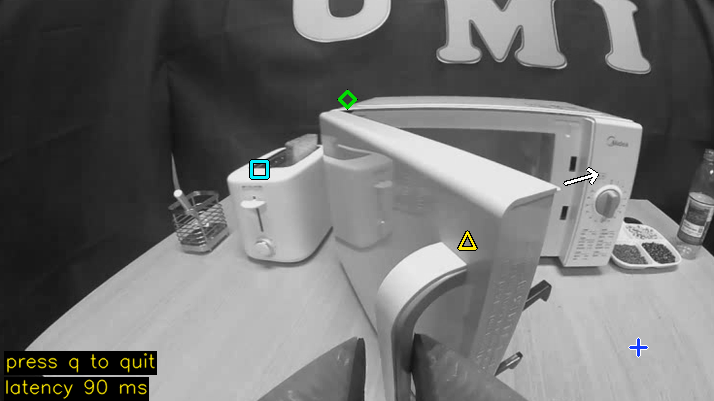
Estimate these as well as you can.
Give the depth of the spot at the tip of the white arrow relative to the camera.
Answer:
about 300 mm
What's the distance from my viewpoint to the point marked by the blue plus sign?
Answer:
about 207 mm
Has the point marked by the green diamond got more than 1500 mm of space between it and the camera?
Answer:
no
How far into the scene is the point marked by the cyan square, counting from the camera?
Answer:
about 478 mm
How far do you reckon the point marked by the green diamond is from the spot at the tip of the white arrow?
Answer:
about 659 mm
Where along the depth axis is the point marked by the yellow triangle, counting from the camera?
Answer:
about 124 mm
